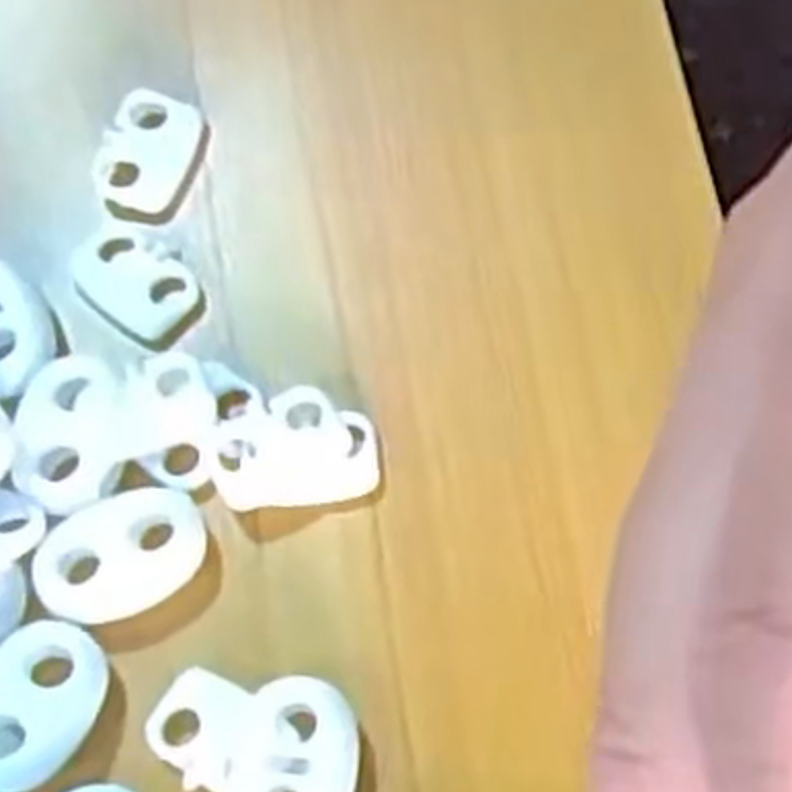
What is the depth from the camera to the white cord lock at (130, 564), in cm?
19.2
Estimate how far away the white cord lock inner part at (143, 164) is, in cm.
21.7
